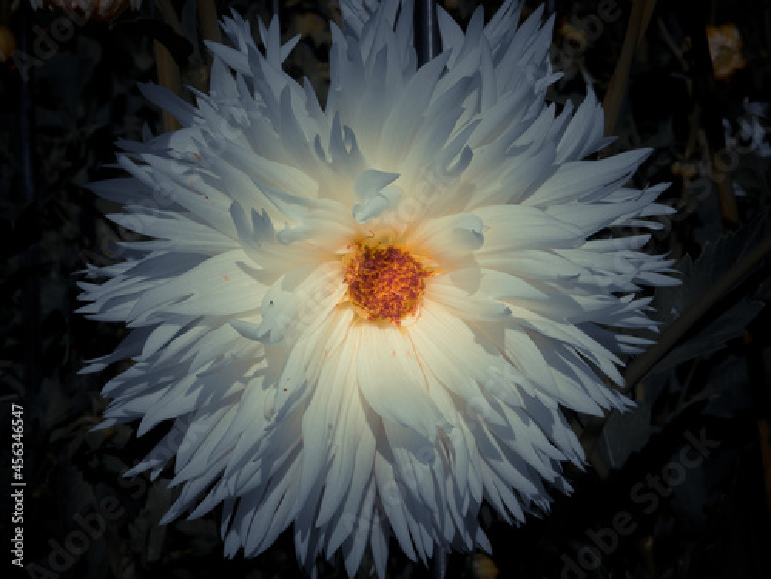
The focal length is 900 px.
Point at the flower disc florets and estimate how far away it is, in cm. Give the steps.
Pixel: (384, 281)
Edge pixels: (347, 257), (417, 304)
Span in pixels = √((417 − 347)² + (304 − 257)²) = 84 px
Physical span ≈ 2.2 cm
Depth = focal length × physical span ÷ span in pixels = 900 × 2.2 ÷ 84 = 23.6 cm
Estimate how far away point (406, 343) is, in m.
0.238
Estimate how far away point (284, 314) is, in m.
0.205
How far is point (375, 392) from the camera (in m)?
0.220
